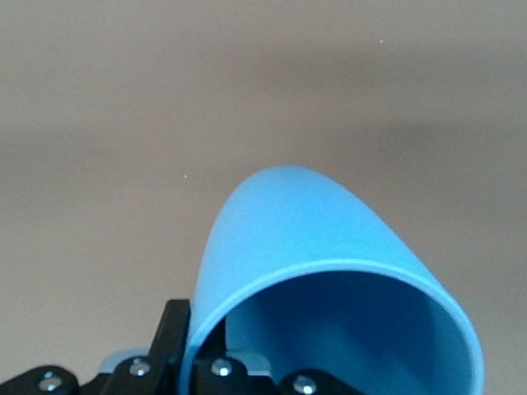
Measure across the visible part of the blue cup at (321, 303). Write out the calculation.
Real size ≈ 6.9 cm
Opposite edges: (193, 299), (461, 309)
Size in pixels = sqrt((461 - 193)^2 + (309 - 299)^2) = 268 px
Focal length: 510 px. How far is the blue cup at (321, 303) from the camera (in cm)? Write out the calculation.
Depth = focal length * real size / size in pixels = 510 * 6.9 / 268 = 13.1 cm
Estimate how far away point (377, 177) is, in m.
0.453
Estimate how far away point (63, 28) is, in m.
0.403
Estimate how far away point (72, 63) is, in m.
0.412
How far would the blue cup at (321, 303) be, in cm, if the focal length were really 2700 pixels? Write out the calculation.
Depth = focal length * real size / size in pixels = 2700 * 6.9 / 268 = 69.5 cm
